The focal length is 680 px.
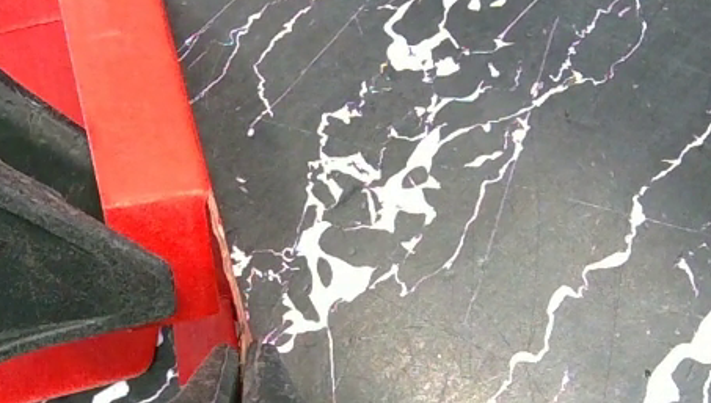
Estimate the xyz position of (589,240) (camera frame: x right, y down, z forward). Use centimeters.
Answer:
(7.1, 1.3, 21.9)

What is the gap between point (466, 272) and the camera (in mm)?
217

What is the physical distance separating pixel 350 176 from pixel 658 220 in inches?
3.77

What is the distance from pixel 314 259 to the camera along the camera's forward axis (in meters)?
0.22

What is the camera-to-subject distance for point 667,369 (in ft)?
0.67

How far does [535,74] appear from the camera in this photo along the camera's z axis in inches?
9.43

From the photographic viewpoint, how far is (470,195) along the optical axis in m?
0.23

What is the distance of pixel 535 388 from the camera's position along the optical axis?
0.20 metres

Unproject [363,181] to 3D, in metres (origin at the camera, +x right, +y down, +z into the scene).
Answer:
(0.002, -0.006, 0.228)

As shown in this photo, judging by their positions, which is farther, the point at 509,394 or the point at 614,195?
the point at 614,195

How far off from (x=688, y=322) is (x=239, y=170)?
0.15 metres

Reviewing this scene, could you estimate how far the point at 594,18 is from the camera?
24.6 cm

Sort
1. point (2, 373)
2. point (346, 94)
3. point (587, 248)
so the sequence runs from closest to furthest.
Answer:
point (2, 373), point (587, 248), point (346, 94)

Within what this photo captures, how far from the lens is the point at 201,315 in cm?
15.9

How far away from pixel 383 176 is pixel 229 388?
122 mm

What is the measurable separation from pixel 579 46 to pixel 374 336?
0.391 ft

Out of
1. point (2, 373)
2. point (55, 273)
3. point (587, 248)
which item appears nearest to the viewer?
point (55, 273)

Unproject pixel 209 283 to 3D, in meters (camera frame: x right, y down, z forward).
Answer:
(-0.034, 0.019, 0.154)

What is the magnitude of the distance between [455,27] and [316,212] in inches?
3.20

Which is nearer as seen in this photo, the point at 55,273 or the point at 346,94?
the point at 55,273

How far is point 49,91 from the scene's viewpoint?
223 mm

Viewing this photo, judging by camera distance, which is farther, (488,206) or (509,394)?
(488,206)

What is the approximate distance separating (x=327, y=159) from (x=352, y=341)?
0.203 feet
